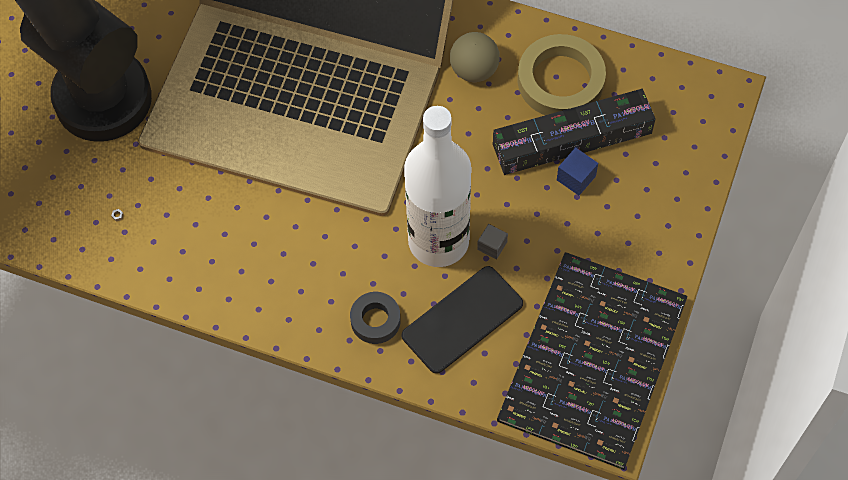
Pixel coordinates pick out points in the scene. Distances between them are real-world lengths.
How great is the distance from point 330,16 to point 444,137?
425 mm

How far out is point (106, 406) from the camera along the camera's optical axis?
2601 millimetres

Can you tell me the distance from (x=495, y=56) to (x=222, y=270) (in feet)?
1.447

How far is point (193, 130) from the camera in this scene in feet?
6.486

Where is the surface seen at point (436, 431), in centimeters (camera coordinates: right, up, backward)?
(2.1, -31.9, -257.4)

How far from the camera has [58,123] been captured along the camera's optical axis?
6.555 feet

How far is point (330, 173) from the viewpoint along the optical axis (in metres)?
1.948

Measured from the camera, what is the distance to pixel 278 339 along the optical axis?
1.865 m

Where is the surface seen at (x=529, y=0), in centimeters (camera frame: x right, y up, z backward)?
(20.1, 45.5, -293.9)

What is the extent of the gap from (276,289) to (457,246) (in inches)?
9.01

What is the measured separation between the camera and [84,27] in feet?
5.919

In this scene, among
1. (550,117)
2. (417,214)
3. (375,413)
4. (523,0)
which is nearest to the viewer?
(417,214)

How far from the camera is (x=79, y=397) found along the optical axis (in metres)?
2.609

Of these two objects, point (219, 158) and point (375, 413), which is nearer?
point (219, 158)

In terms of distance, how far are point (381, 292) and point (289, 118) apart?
275 millimetres

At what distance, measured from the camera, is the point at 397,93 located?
1996 mm

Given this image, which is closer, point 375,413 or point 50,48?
point 50,48
